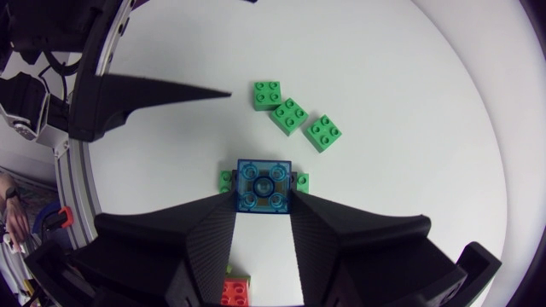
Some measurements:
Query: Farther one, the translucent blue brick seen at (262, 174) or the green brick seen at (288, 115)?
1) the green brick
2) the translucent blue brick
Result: 1
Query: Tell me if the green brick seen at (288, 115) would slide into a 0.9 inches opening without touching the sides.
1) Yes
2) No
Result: 2
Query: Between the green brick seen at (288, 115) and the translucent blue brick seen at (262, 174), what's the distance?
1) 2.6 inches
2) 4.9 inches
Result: 2
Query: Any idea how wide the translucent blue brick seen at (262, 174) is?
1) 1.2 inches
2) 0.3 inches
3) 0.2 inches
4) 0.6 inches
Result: 1
